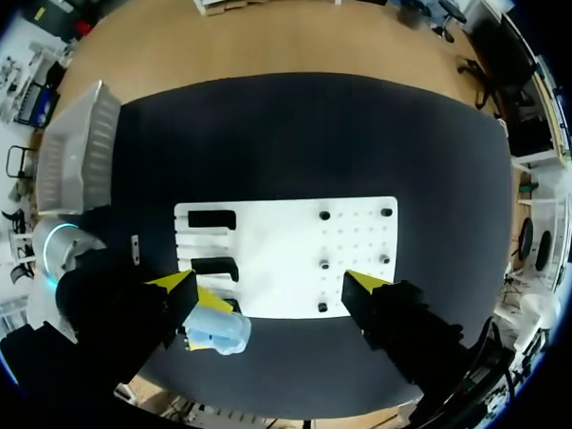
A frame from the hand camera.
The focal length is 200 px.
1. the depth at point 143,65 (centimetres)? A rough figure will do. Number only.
99
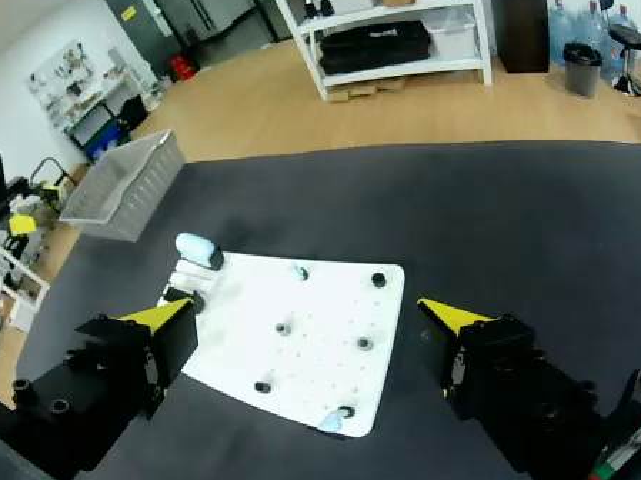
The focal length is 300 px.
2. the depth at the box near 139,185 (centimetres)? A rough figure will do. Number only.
48
